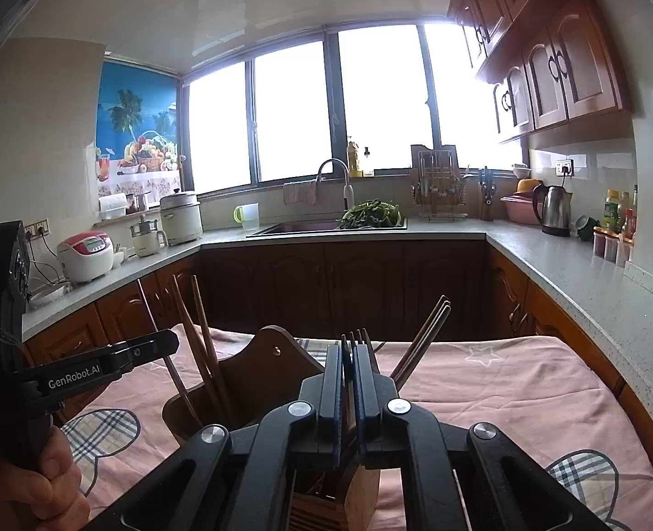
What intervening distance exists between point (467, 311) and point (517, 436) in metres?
1.014

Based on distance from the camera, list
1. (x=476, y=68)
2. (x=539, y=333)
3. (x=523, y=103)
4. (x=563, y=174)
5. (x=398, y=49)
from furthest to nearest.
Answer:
(x=398, y=49)
(x=476, y=68)
(x=563, y=174)
(x=523, y=103)
(x=539, y=333)

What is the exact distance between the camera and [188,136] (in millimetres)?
2080

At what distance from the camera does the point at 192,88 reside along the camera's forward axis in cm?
196.2

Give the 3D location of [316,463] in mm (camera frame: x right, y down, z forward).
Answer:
(-4, 54, 63)

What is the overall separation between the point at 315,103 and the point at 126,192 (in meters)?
1.481

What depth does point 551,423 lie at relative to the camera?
212 mm

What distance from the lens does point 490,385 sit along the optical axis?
1.018ft

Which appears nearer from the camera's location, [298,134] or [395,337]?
[395,337]

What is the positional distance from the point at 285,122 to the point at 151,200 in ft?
3.826

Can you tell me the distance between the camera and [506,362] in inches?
13.58

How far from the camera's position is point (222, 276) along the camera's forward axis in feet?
4.777

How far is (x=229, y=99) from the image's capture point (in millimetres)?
1919

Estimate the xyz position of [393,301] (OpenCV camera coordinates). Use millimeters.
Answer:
(301, 160, 1242)

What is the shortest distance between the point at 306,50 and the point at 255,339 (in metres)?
2.249

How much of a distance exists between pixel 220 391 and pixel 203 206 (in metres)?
2.131

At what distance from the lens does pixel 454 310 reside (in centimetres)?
116.1

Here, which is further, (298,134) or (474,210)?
(298,134)

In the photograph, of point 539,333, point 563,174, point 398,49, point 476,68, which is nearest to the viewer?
point 539,333

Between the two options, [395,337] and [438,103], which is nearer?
[395,337]

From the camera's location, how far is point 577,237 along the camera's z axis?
86.7cm

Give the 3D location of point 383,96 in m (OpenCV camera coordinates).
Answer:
(0.372, -1.165, 1.660)

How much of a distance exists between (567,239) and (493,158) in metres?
0.923
